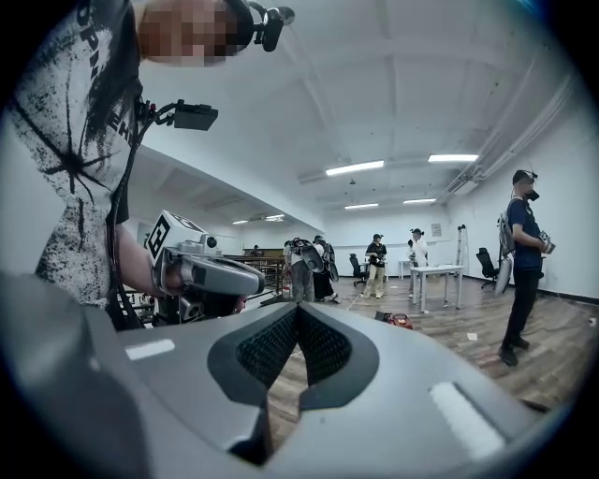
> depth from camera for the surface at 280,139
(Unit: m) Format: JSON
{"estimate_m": 3.01}
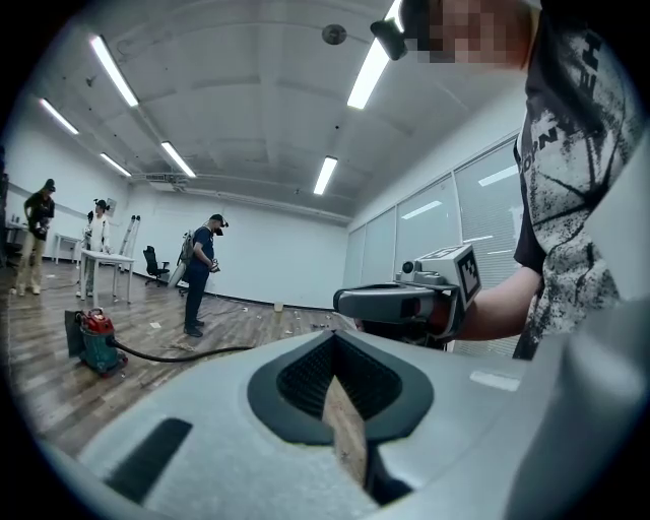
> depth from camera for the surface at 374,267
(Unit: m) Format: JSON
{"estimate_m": 2.90}
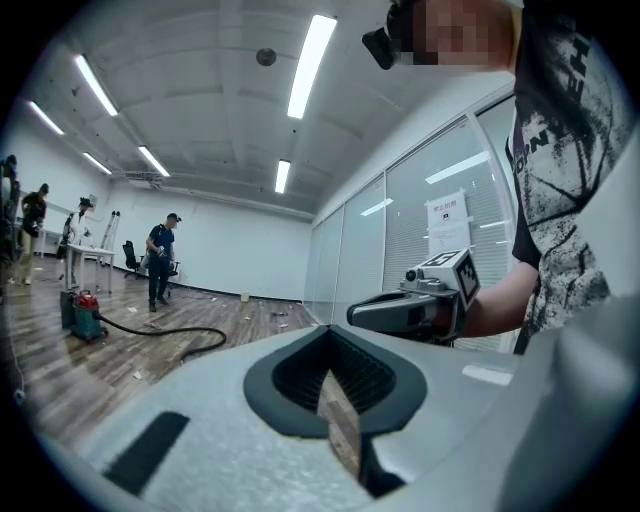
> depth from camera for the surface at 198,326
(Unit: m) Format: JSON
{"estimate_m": 1.76}
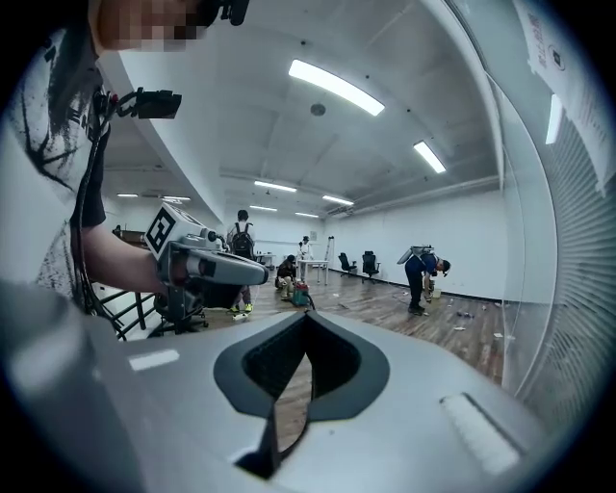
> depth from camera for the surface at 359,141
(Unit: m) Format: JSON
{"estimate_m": 3.08}
